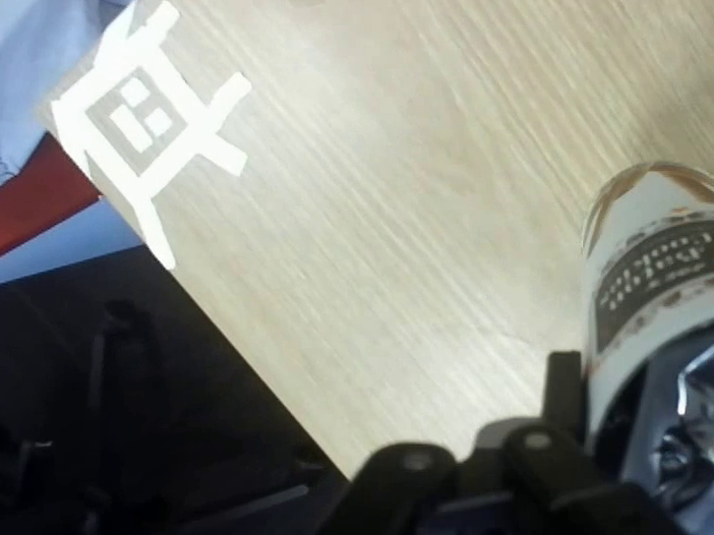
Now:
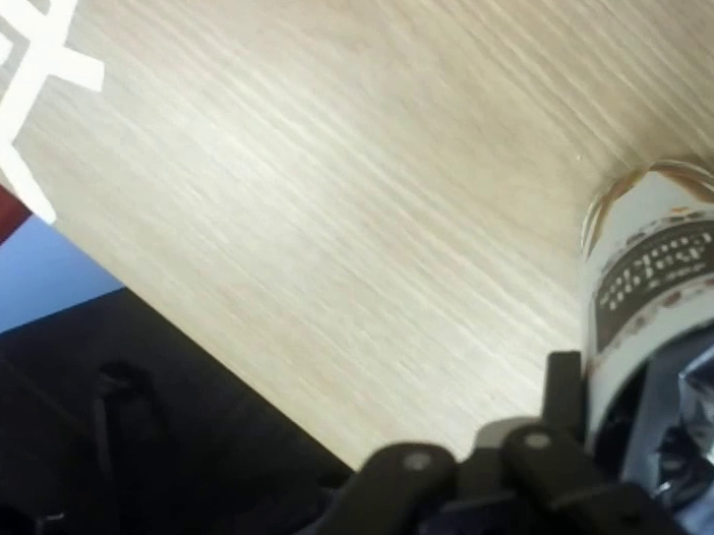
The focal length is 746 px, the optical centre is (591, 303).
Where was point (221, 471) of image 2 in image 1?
[200, 423]
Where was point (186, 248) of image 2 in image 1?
[280, 314]
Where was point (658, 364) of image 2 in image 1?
moved
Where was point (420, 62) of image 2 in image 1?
[513, 214]
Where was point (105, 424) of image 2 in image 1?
[100, 360]
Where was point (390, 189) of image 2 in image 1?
[464, 305]
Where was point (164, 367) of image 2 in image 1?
[166, 316]
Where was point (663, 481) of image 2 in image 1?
moved
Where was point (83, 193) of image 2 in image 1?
[203, 252]
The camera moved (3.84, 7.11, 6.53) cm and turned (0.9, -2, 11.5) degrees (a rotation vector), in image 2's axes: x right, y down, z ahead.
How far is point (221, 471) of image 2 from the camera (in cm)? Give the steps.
In image 1: (200, 423)
Lens distortion: small
Without the rotation = (200, 423) rotated by (-0.9, 2, -11.5) degrees = (263, 505)
Parallax in x = 263 - 221 = 42 px
Pixels from centre = 263 - 591 = -328 px
Depth = (focal length * move right - pixels from centre * move ahead) / parallax = (746 * 3.84 - (-328) * 6.53) / 42 = (2864.64 - (-2141.84)) / 42 = 5006.48 / 42 = 119.2 cm
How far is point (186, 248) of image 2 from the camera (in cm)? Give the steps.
In image 1: (280, 314)
Lens distortion: small
Without the rotation = (280, 314) rotated by (-0.9, 2, -11.5) degrees = (319, 384)
Parallax in y = 384 - 248 = 136 px
Pixels from centre = 384 - 303 = 81 px
Depth = (focal length * move down - pixels from centre * move ahead) / parallax = (746 * 7.11 - 81 * 6.53) / 136 = (5304.06 - 528.93) / 136 = 4775.13 / 136 = 35.1 cm
